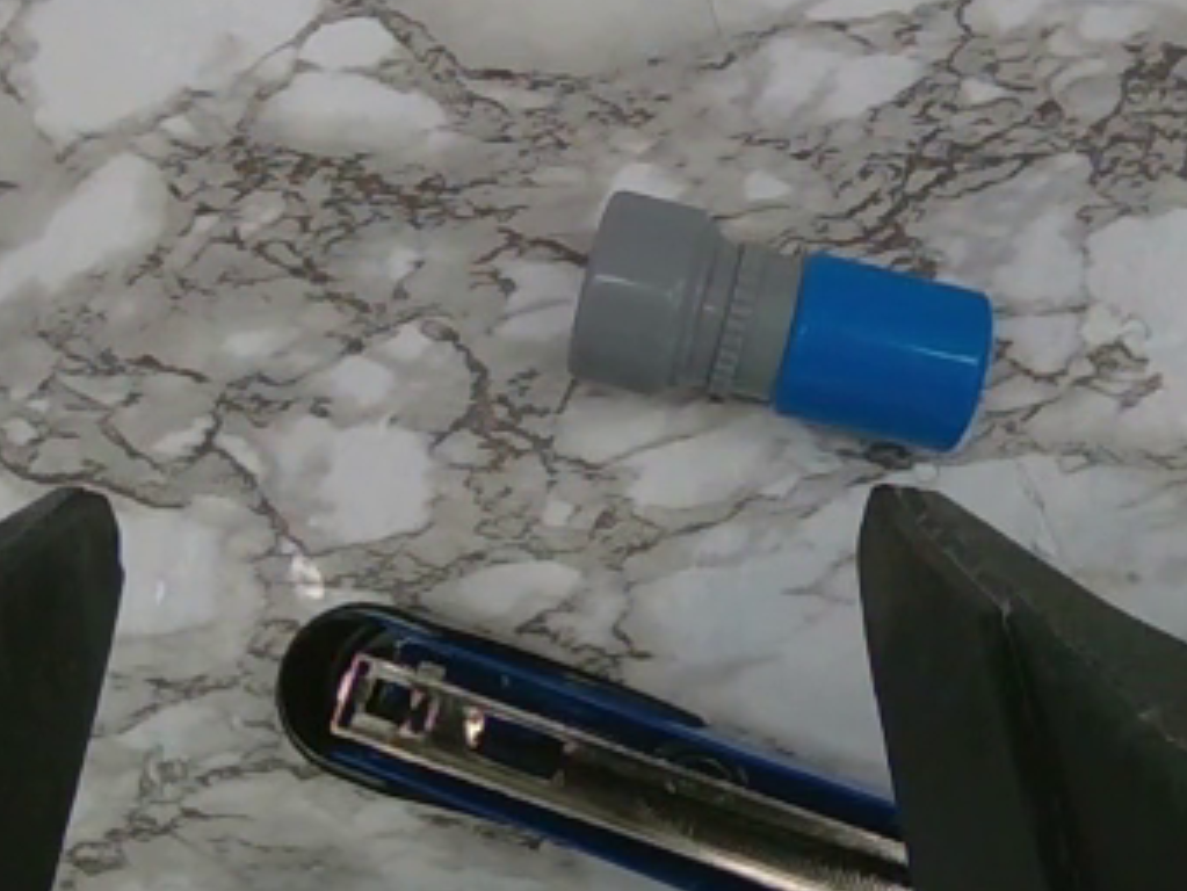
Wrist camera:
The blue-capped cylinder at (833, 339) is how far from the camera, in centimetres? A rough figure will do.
Maybe 24 cm.
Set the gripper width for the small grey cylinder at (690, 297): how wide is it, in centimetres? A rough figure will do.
About 3 cm, judging by the image.
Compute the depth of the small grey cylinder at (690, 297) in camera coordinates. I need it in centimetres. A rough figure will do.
Maybe 24 cm.
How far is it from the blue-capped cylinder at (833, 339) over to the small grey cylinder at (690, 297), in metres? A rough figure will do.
It comes to 0.02 m.
